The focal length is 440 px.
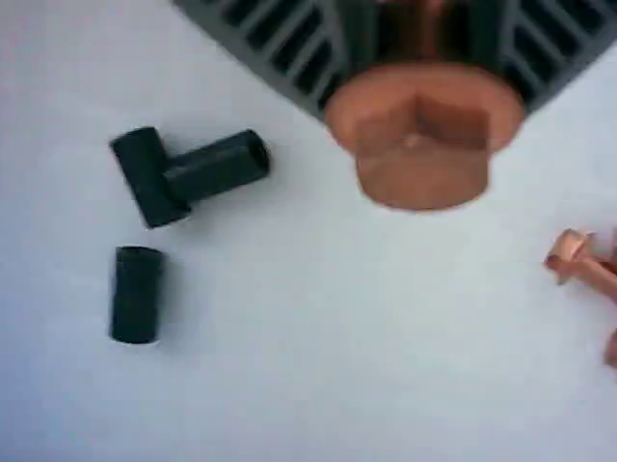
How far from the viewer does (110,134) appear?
0.297 m

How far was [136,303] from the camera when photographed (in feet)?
0.925

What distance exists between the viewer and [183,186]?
0.277 m

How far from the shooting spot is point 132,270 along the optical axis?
283mm

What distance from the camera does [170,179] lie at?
0.899 feet

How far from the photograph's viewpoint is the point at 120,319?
280 millimetres

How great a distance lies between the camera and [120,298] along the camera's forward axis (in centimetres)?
28.1

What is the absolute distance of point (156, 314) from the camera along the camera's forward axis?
0.291 m

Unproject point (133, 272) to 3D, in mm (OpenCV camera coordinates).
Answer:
(-106, 31, 283)

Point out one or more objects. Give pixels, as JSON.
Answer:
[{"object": "bolt", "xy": [421, 145]}]
